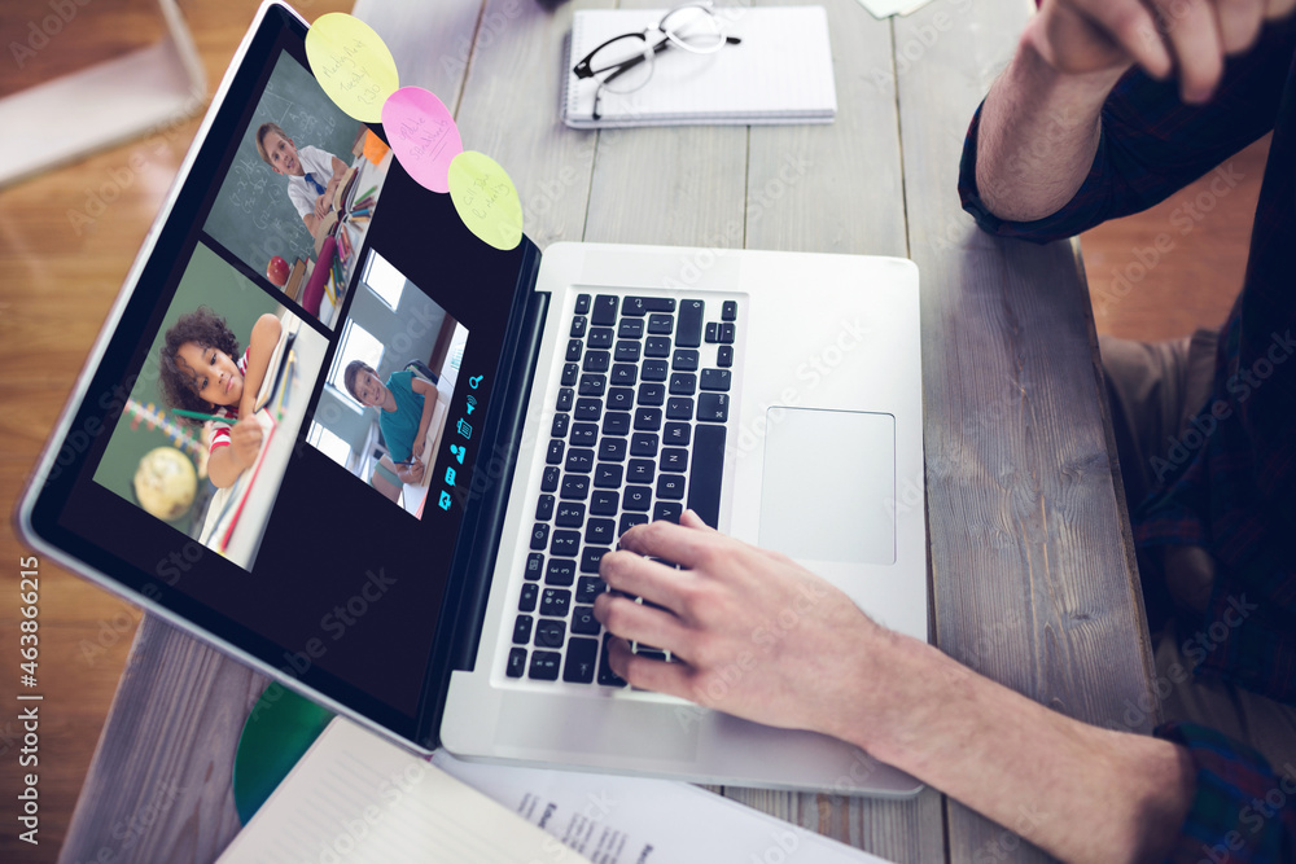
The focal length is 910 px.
Of the two, the point at [583, 80] and the keyboard key at [706, 473], the one nearest the camera is the keyboard key at [706, 473].
Relative to the camera, the yellow sticky note at [351, 65] sits at a depth of 55.1 cm.
From the lens, the pink sticky note at [421, 136] is about 59.2 cm away.
The actual distance between the pink sticky note at [421, 136] and the keyboard key at [706, 473] is close to 28.9 cm.
In camera coordinates, the laptop keyboard has a depth of 61.5 cm.
The point at [780, 343] has a depth from the camera of 64.8 cm.
